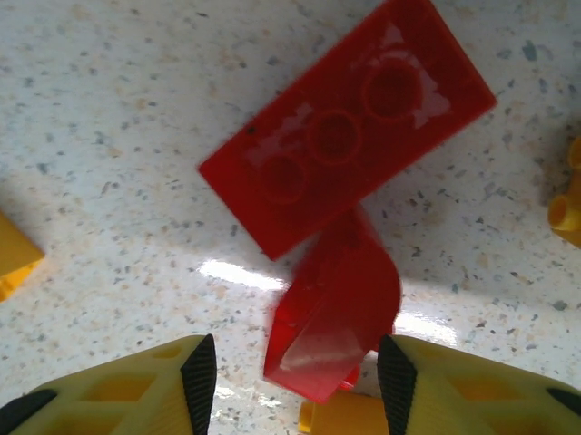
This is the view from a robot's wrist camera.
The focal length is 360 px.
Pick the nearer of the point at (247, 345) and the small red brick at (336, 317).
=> the small red brick at (336, 317)
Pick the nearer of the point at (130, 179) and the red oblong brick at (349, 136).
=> the red oblong brick at (349, 136)
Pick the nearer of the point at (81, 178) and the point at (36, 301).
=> the point at (81, 178)
